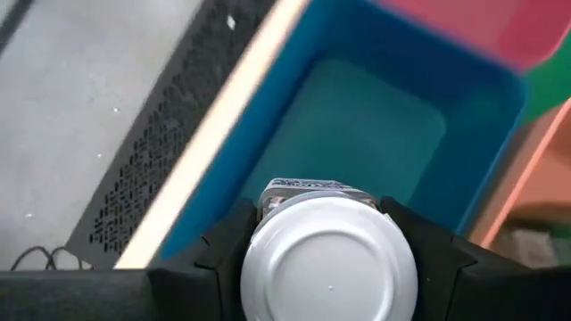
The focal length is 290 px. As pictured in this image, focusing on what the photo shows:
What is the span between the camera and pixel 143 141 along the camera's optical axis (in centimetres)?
49.8

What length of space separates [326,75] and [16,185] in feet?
4.779

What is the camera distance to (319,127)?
21.4 cm

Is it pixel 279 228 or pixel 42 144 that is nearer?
pixel 279 228

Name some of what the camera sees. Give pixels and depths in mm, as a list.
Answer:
- blue bin [375,134]: 210 mm
- white-capped jar [328,262]: 73 mm

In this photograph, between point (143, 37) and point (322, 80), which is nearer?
point (322, 80)

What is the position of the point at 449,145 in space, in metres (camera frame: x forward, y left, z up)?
(0.198, -0.111, 0.012)

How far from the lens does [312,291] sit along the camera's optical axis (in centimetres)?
7.3

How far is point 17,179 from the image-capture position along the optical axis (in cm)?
114.2

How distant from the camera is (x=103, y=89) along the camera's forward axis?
1135 millimetres

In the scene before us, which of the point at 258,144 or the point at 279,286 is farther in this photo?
the point at 258,144

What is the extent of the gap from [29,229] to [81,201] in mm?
240

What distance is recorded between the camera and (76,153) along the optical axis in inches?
44.41

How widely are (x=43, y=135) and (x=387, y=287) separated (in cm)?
147.4

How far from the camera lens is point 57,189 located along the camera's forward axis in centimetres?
112.8

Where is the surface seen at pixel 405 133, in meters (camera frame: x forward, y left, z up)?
(0.209, -0.085, 0.022)

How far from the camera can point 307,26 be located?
0.544 ft

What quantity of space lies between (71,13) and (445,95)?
151.1 centimetres
